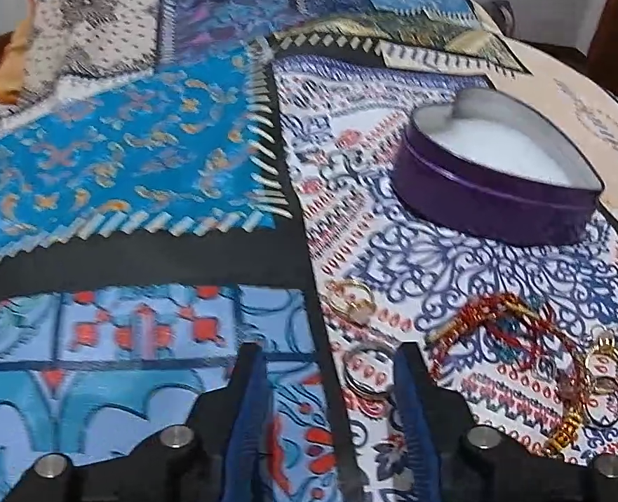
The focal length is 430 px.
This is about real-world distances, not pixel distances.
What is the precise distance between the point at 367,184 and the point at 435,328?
0.272 ft

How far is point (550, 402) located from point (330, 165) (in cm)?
15.3

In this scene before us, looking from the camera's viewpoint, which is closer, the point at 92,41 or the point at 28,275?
the point at 28,275

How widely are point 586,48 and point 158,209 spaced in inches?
97.23

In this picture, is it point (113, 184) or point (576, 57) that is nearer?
point (113, 184)

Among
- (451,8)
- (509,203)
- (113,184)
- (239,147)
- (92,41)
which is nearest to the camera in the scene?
(509,203)

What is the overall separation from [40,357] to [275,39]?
266 mm

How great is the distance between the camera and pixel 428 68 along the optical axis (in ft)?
0.976

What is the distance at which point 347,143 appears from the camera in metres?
0.227

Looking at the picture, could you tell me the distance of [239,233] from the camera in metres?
0.178

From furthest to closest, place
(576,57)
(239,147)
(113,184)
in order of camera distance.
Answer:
(576,57), (239,147), (113,184)

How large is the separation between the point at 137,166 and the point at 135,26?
15.73 inches

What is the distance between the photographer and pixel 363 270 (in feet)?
0.589

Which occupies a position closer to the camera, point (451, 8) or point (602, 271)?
point (602, 271)

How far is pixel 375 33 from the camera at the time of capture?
0.306 m

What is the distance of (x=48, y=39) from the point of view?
1.516 ft

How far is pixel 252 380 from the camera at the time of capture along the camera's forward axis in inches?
4.15

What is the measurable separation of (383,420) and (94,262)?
0.403 feet

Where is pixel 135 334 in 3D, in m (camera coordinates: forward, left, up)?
(0.139, 0.060, -0.029)

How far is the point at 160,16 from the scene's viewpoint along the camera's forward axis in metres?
0.504

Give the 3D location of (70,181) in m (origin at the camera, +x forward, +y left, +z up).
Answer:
(0.205, 0.129, 0.037)

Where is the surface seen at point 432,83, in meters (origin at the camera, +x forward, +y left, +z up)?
(0.285, -0.088, 0.120)

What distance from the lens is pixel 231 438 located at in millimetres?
81
